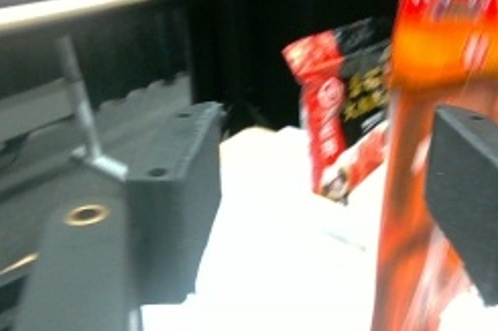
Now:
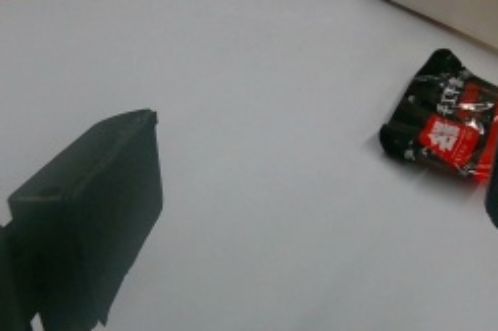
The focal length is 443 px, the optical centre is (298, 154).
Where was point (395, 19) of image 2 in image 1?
[341, 252]
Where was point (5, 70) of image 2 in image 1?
out of view
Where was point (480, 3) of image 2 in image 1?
hidden
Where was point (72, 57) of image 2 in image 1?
out of view
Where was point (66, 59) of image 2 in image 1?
out of view
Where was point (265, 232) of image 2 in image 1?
out of view
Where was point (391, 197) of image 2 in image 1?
out of view
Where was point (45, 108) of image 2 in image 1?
out of view
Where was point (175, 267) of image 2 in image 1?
out of view
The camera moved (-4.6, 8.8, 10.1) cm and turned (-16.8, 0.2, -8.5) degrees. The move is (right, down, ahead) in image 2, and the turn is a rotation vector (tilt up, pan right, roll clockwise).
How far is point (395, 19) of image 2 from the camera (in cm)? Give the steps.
Same point in image 1: (341, 252)
Lens distortion: small
Without the rotation = (341, 252) rotated by (16.8, -0.2, 8.5) degrees = (333, 126)
Shift in y = 126 - 19 = 107 px
Pixels from centre = 126 - 154 = -28 px
Depth = (focal length * move down - pixels from centre * move ahead) / shift = (443 * 8.8 - (-28) * 10.1) / 107 = (3898.4 - (-282.8)) / 107 = 4181.2 / 107 = 39.1 cm
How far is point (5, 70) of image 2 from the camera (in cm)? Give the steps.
Same point in image 1: out of view, so can't triangulate
Depth: about 28.6 cm
